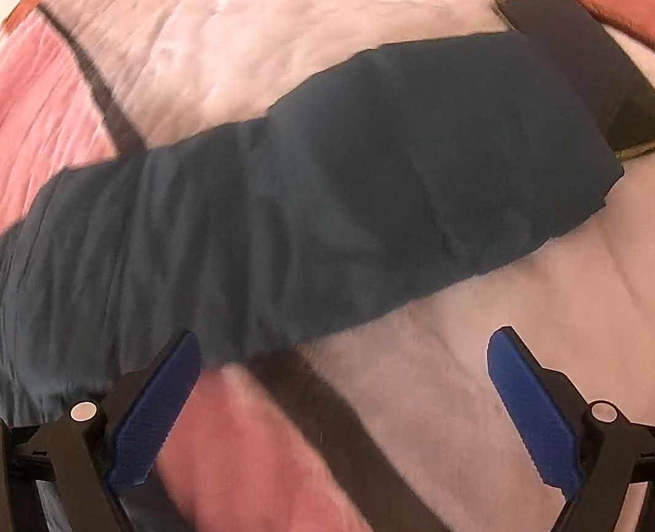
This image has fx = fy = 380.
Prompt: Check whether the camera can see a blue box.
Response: no

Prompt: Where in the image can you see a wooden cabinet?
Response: can't see any wooden cabinet

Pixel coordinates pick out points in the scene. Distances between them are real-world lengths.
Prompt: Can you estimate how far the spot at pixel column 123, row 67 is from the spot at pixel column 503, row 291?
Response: 19.2 inches

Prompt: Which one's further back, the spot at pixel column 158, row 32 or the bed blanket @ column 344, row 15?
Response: the spot at pixel column 158, row 32

